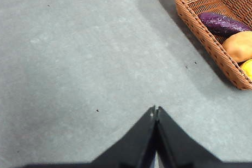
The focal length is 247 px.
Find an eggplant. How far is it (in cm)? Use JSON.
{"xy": [222, 23], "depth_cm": 51.6}
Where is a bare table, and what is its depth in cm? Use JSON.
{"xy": [76, 31], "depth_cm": 46.9}
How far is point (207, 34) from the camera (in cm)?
45.5
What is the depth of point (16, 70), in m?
0.40
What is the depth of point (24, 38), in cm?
43.3
